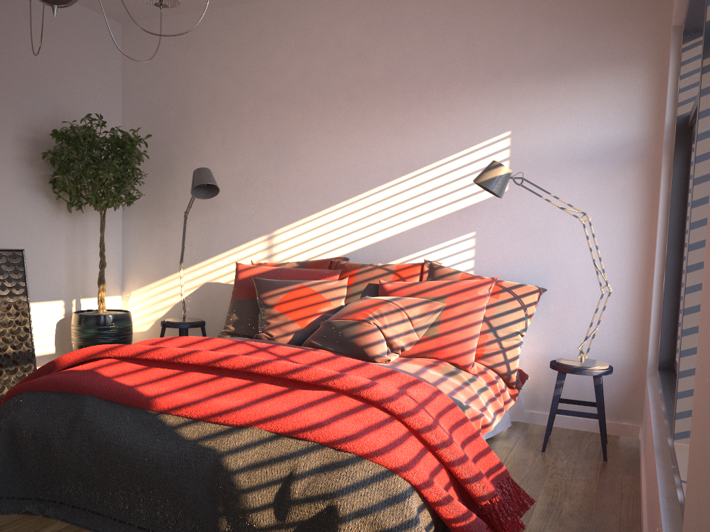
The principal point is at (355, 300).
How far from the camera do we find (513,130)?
3.90 metres

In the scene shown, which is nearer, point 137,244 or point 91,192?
point 91,192

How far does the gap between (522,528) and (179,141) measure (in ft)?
13.5

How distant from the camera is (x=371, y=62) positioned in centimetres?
426

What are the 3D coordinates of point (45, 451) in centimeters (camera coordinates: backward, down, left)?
(-244, 60, 123)

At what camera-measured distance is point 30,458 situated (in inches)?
97.1

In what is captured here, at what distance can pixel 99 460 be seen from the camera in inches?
92.0

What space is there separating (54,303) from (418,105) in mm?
3112

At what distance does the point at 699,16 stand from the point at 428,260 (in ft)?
6.60

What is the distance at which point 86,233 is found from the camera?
4968 millimetres

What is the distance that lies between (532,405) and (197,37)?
375 centimetres

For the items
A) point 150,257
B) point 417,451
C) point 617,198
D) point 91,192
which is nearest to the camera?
point 417,451

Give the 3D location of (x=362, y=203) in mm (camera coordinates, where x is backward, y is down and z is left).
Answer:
(-4364, -686, -52)

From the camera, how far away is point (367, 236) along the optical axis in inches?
172

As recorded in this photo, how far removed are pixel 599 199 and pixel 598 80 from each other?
709 millimetres

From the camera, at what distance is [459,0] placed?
13.1 ft

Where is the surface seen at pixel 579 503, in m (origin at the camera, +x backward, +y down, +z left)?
(-2.72, 0.90, -0.99)

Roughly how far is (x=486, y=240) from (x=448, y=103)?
941 millimetres

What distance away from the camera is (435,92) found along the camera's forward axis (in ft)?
13.4

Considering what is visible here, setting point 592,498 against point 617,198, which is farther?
point 617,198

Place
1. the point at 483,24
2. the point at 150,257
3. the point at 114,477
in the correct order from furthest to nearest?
the point at 150,257 > the point at 483,24 > the point at 114,477

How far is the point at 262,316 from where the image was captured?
3743 mm

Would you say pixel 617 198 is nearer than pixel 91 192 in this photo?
Yes
